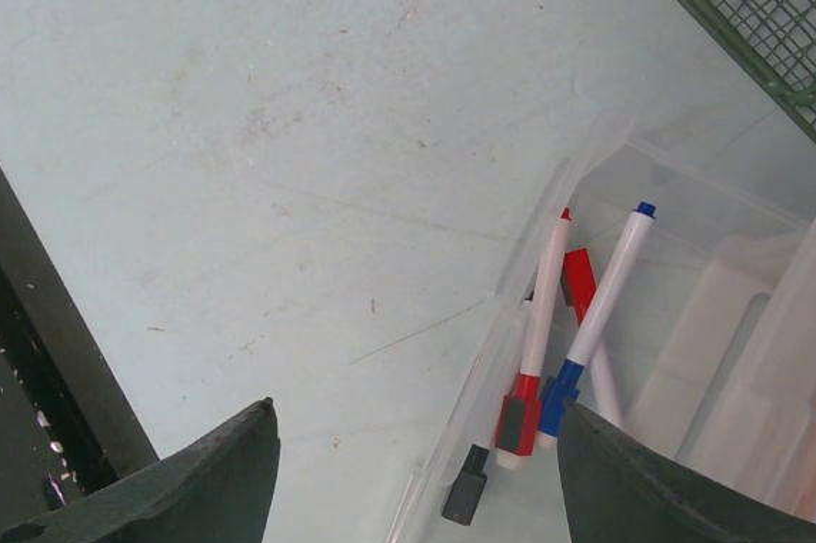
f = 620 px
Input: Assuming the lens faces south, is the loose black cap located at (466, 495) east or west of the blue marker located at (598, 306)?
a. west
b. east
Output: b
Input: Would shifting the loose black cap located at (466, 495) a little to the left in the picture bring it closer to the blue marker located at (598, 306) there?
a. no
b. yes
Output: a
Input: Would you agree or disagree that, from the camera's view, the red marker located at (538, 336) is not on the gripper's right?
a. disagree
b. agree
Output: a
